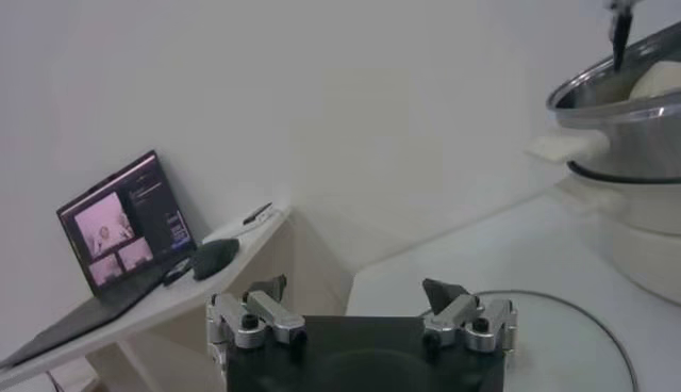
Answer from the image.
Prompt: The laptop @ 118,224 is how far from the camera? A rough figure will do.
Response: 85 centimeters

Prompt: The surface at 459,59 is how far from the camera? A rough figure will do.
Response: 63 centimeters

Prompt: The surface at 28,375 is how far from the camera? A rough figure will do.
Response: 59 centimeters

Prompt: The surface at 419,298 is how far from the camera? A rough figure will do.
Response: 56 centimeters

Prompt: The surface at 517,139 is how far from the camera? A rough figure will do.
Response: 66 centimeters

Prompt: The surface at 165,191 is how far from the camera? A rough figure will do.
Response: 80 centimeters

